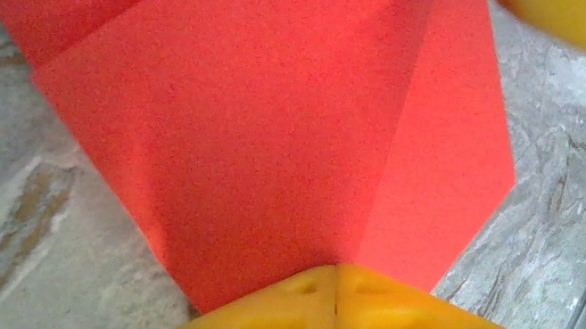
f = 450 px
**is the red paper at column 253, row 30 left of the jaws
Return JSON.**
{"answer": true}

